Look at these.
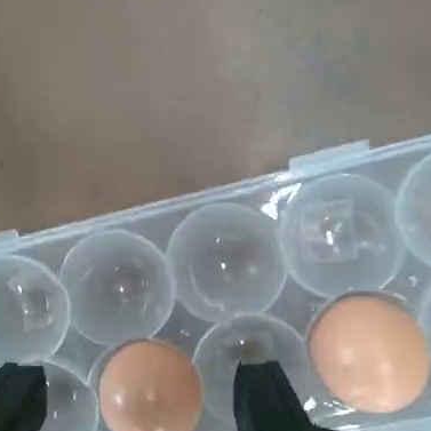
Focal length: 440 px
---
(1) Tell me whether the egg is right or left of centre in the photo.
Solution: right
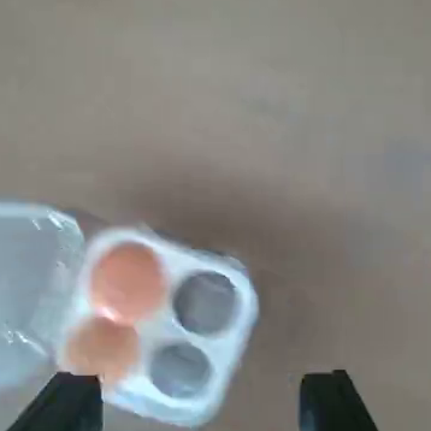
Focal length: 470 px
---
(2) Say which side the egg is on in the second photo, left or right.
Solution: left
